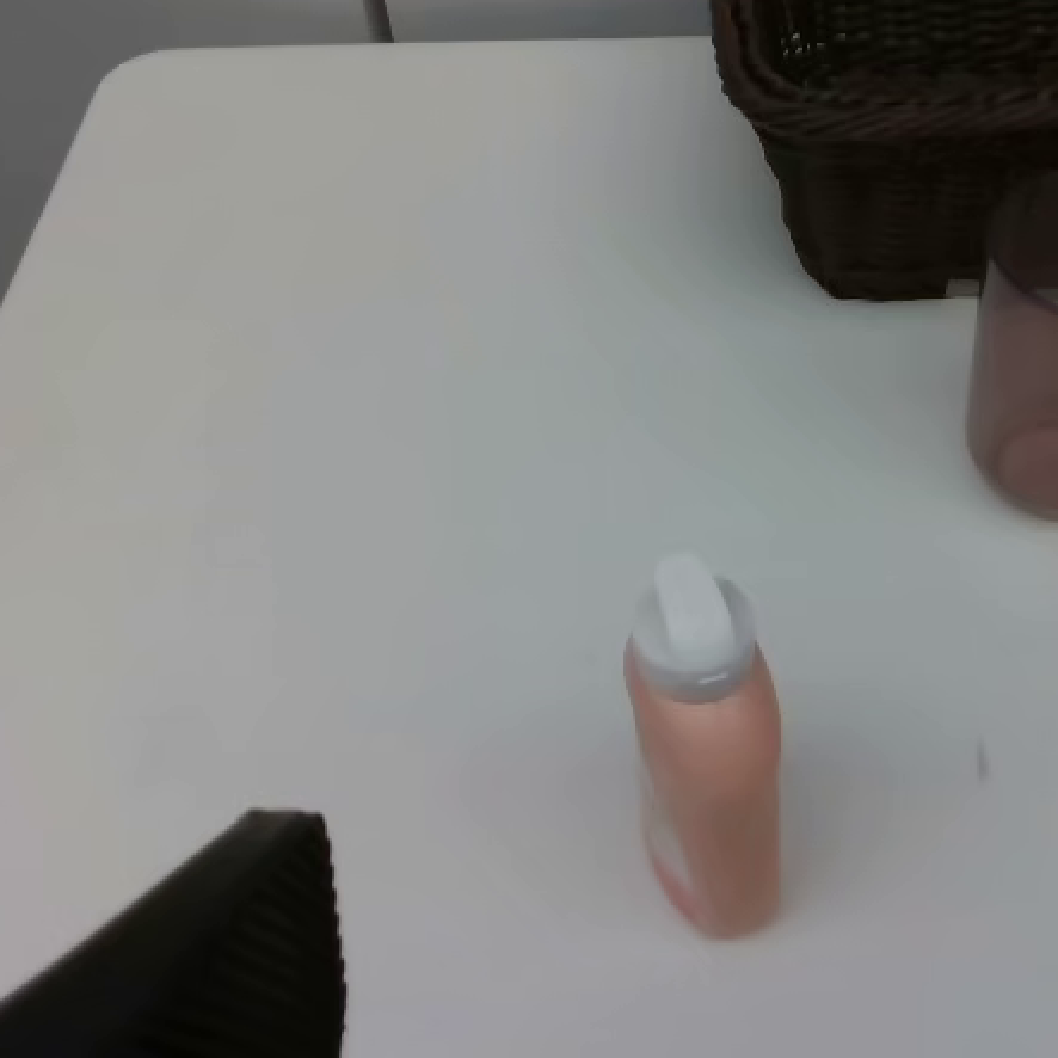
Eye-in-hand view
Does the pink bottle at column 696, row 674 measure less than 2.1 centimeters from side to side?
no

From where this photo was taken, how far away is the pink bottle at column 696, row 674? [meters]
about 0.311 meters

